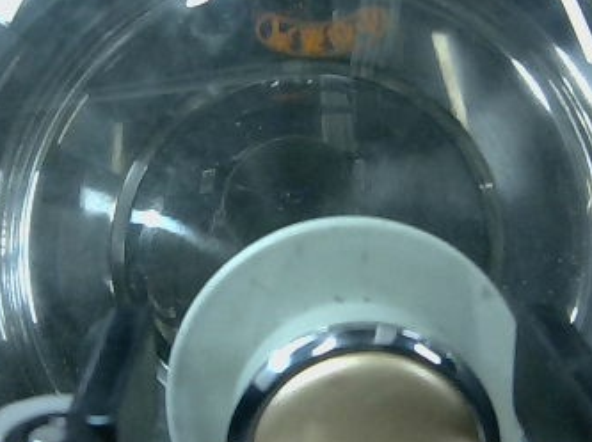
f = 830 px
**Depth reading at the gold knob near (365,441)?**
13.5 centimeters.

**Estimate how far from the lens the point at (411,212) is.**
22.2 centimeters.

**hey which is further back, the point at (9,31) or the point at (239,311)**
The point at (9,31).

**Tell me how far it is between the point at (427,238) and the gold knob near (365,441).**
4.0 centimeters.

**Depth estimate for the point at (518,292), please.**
22.2 centimeters.

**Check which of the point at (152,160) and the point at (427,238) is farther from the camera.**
The point at (152,160).

